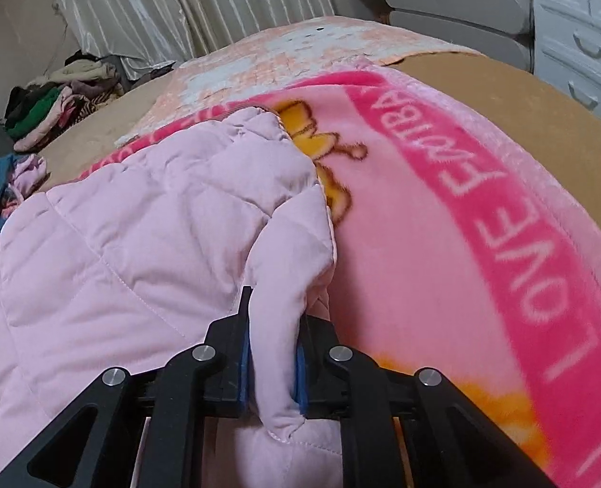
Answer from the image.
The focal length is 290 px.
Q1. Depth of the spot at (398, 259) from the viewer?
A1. Approximately 7.3 inches.

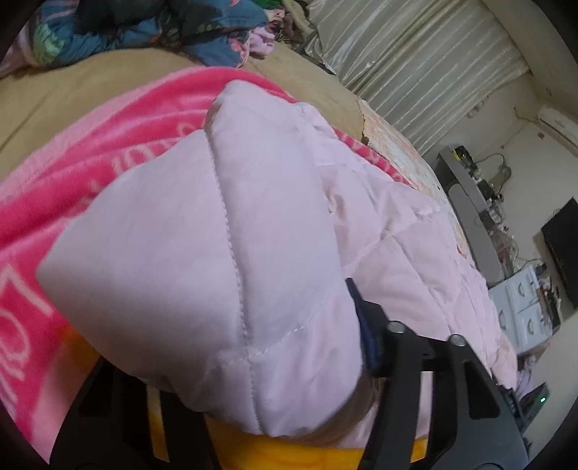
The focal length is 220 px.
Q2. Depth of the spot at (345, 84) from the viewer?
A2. Approximately 76.0 inches.

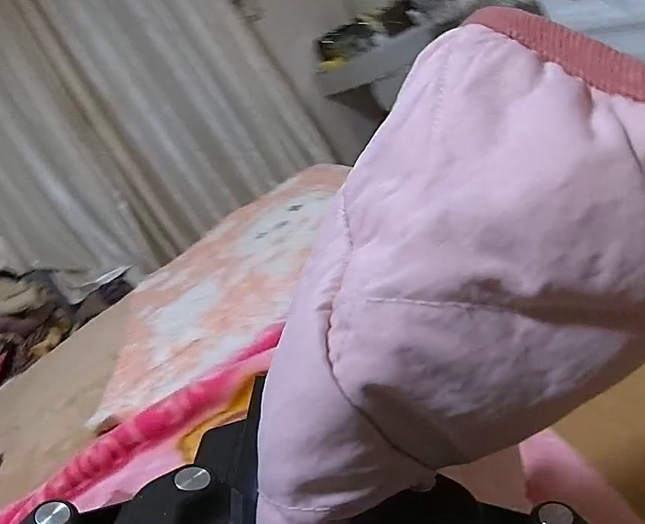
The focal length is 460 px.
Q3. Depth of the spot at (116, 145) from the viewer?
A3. Approximately 92.2 inches.

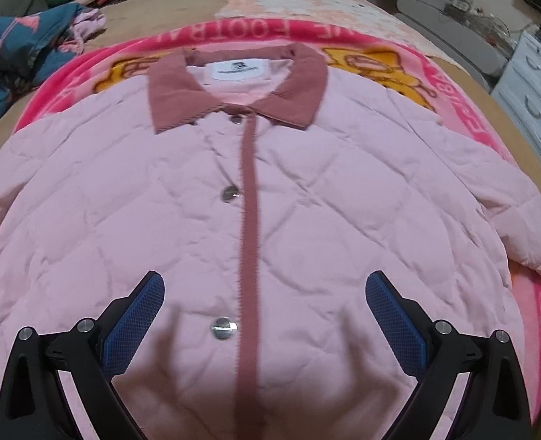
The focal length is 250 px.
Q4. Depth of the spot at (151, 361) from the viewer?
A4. Approximately 4.8 inches.

